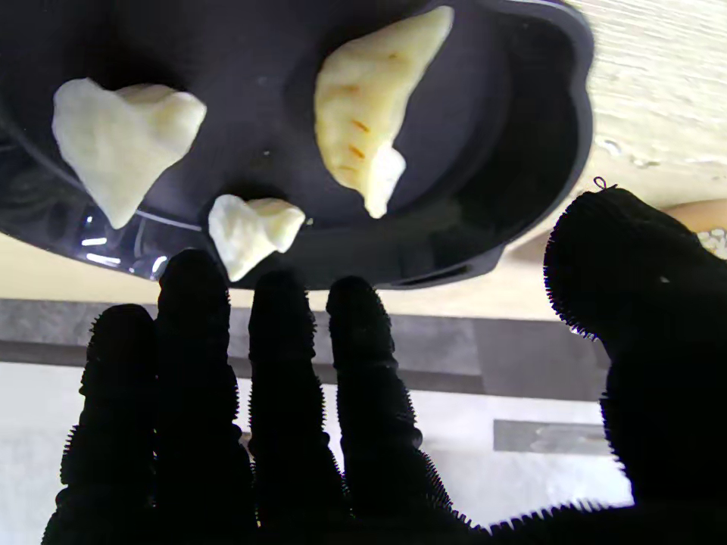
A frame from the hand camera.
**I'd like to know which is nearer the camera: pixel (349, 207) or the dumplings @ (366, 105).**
dumplings @ (366, 105)

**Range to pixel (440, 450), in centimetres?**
48.3

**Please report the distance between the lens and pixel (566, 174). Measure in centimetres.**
13.6

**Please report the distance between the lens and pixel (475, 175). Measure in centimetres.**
17.9

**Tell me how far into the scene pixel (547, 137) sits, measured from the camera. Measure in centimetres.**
13.9

